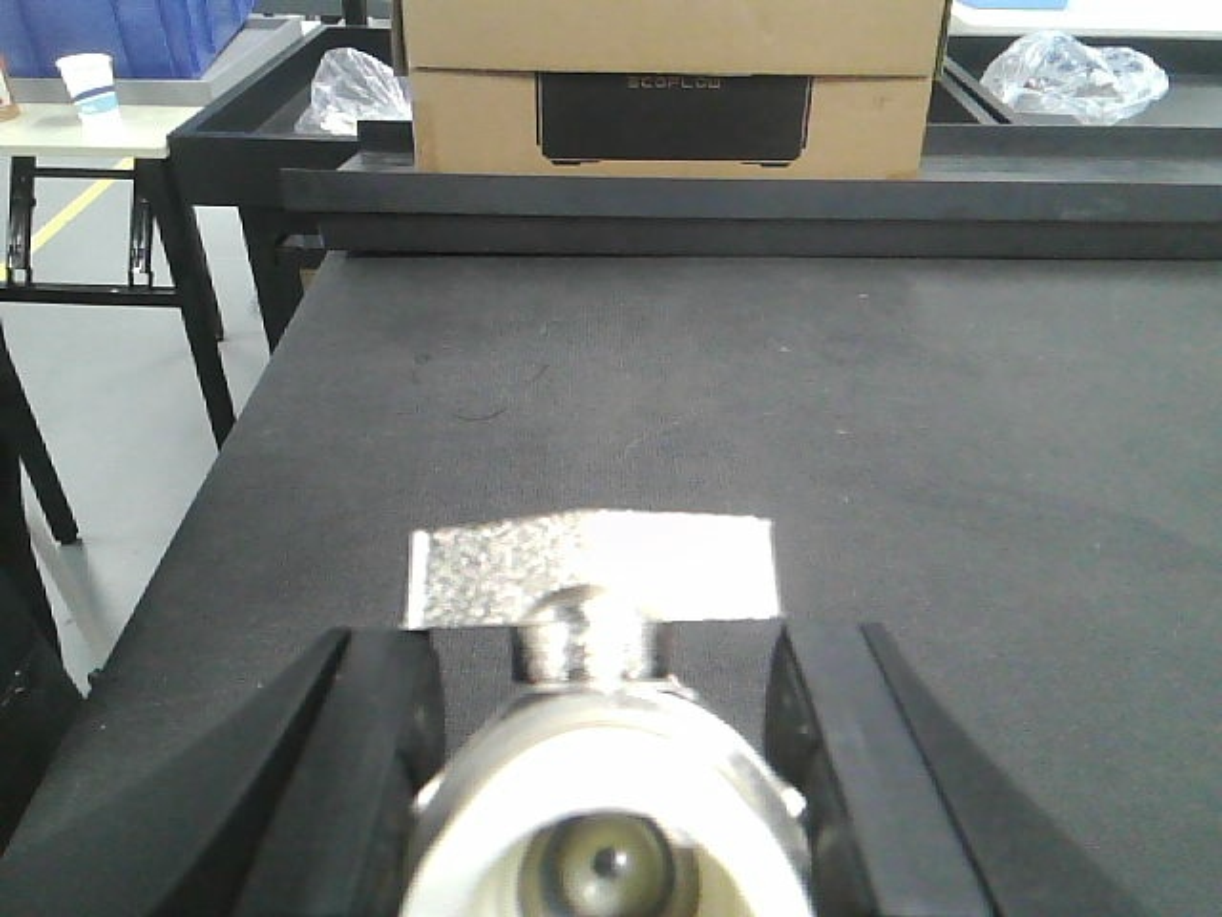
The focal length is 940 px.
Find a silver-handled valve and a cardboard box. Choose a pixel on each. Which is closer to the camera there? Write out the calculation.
Silver-handled valve: pixel (608, 849), depth ≈ 9.8 cm
Cardboard box: pixel (669, 79), depth ≈ 81.6 cm
Compare the depths: 9.8 < 81.6
Closer: silver-handled valve
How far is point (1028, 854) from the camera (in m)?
0.073
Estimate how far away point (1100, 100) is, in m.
1.169
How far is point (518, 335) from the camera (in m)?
0.790
